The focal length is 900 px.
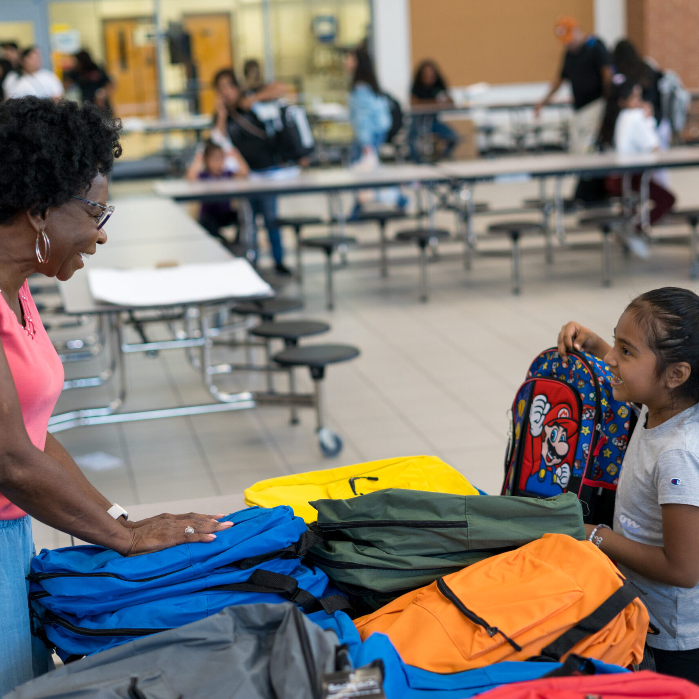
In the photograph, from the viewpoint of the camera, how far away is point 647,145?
6.98m

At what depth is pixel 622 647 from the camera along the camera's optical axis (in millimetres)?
1354

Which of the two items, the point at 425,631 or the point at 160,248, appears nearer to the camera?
the point at 425,631

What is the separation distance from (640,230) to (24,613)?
241 inches

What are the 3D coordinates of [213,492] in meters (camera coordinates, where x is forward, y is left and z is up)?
(3.37, 0.51, -0.54)

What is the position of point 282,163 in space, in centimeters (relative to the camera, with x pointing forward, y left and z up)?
(689, 51, 143)

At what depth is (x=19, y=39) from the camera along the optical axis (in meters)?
13.4

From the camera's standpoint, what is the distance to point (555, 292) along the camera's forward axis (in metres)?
6.15

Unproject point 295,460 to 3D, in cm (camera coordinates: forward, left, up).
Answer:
(364, 22, -45)

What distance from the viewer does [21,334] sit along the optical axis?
1404 mm

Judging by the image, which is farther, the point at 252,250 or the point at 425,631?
the point at 252,250

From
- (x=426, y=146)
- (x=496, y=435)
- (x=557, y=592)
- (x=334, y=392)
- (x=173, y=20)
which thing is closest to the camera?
(x=557, y=592)

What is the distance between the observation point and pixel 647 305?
1.60 meters

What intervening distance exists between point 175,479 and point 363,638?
2.21 metres

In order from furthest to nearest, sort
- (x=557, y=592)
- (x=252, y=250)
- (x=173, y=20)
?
(x=173, y=20) > (x=252, y=250) > (x=557, y=592)

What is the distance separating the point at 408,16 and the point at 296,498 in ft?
43.4

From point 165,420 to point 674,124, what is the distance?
7.70 meters

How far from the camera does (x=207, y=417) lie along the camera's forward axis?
429cm

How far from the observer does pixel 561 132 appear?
1302 centimetres

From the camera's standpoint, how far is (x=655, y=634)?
5.22ft

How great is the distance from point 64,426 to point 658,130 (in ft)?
22.0

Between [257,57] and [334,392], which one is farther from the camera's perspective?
[257,57]

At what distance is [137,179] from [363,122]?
4023 millimetres
